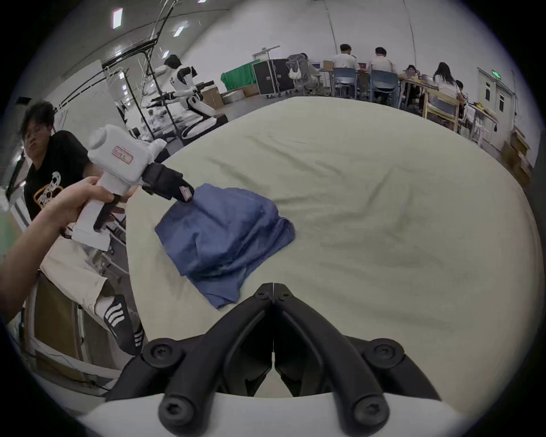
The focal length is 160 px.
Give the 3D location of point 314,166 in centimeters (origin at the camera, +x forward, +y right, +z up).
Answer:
(37.4, 10.2, 12.7)

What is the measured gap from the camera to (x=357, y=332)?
147 mm

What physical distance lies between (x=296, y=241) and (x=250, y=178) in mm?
215

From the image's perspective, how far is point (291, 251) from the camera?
0.241 meters

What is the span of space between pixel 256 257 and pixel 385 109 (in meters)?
1.089

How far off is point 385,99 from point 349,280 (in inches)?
141.99

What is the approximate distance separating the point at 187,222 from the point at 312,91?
407.4 cm

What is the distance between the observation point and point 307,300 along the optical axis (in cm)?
19.0

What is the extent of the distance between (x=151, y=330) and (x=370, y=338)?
1.093ft

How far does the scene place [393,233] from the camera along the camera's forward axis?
0.218 metres

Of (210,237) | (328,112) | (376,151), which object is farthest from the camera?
(328,112)

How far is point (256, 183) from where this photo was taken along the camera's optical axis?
1.213ft

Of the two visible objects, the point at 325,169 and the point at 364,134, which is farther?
the point at 364,134

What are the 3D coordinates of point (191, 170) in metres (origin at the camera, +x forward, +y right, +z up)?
(0.516, -0.289, 0.173)

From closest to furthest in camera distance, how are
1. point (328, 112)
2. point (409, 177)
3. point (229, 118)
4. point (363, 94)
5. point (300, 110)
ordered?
point (409, 177) < point (328, 112) < point (300, 110) < point (363, 94) < point (229, 118)

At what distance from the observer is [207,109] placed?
6.278 feet

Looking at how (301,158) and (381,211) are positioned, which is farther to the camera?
(301,158)

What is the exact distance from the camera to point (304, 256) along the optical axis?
0.232 metres

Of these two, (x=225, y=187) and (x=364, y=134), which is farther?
(x=364, y=134)

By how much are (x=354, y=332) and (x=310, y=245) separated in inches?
5.55

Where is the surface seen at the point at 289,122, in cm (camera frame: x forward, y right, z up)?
(64.1, 7.6, 43.0)

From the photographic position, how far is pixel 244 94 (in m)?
5.917

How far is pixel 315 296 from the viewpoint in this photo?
0.190m
